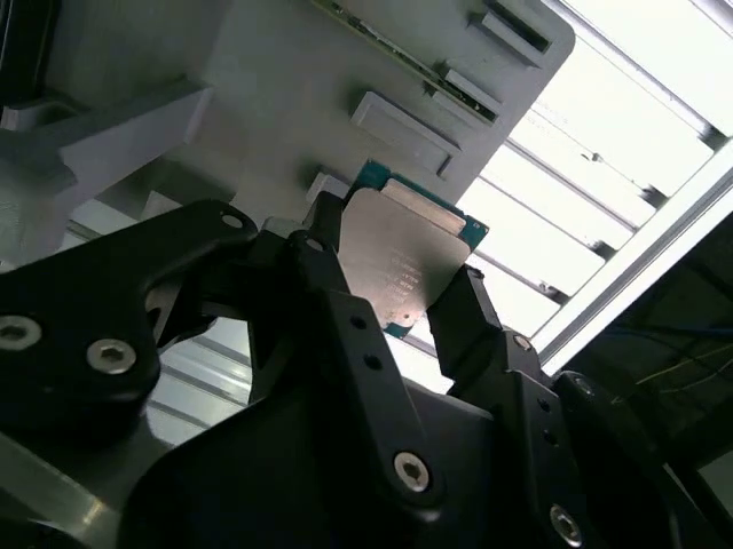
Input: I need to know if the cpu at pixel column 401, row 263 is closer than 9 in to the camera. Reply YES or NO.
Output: YES
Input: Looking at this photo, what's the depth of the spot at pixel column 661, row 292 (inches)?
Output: 45.5 in
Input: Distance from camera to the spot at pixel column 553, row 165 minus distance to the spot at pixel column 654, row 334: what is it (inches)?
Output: -39.1 in
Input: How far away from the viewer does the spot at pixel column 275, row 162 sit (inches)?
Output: 9.6 in
